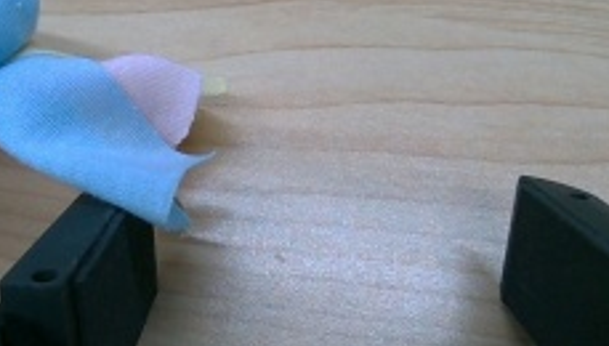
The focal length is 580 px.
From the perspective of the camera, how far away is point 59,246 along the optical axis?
6.9 centimetres

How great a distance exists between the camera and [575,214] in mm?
76

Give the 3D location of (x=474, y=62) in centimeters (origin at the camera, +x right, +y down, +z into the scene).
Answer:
(3.8, -2.5, 13.2)

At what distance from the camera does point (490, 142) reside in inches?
4.76

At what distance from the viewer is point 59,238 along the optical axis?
7.0cm

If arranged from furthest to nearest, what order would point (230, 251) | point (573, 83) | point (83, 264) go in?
point (573, 83)
point (230, 251)
point (83, 264)

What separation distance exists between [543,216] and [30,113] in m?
0.074

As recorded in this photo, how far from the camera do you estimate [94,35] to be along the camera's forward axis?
133mm

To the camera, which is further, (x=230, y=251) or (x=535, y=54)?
(x=535, y=54)

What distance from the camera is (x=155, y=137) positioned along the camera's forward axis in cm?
9.2

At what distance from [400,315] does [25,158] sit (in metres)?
0.066

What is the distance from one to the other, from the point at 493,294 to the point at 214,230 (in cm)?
5.2

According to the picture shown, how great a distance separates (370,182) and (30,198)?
0.219 feet

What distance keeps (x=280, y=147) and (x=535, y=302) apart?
0.057m

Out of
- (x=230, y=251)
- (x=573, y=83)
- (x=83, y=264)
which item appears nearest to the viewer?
(x=83, y=264)

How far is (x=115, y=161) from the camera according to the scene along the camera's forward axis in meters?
0.082

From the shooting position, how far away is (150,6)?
0.454ft

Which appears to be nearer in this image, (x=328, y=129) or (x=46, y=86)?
(x=46, y=86)

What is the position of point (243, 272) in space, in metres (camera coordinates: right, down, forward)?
(-0.011, 0.018, 0.104)

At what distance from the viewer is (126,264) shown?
0.255ft

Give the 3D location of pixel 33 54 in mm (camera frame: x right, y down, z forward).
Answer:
(-42, -18, 89)

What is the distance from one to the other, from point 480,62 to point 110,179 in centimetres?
8.9
